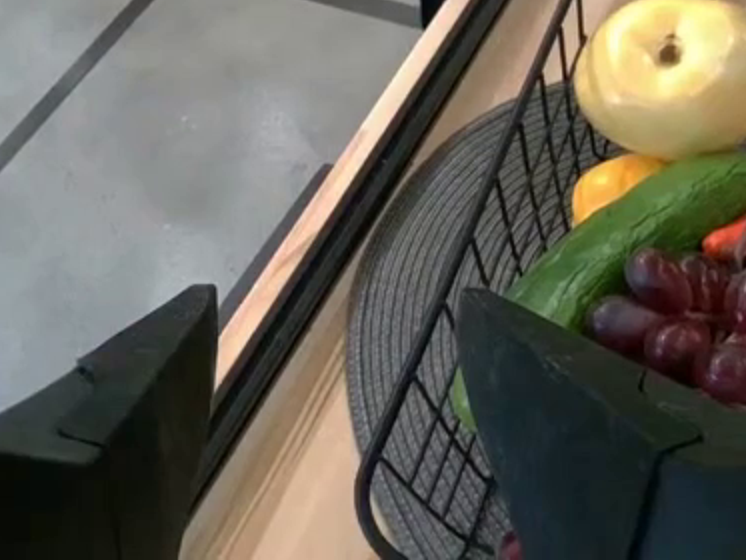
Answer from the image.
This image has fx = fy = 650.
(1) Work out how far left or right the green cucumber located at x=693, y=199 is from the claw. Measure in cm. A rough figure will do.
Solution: 14 cm right
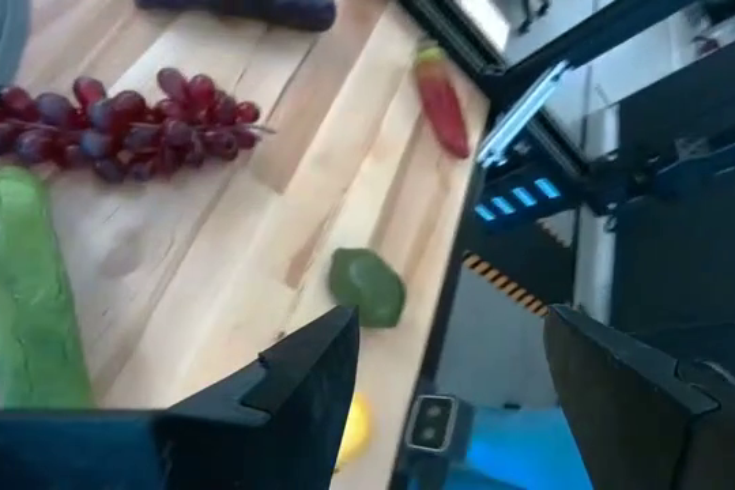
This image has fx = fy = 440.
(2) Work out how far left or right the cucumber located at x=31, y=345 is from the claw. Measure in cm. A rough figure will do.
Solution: 19 cm left
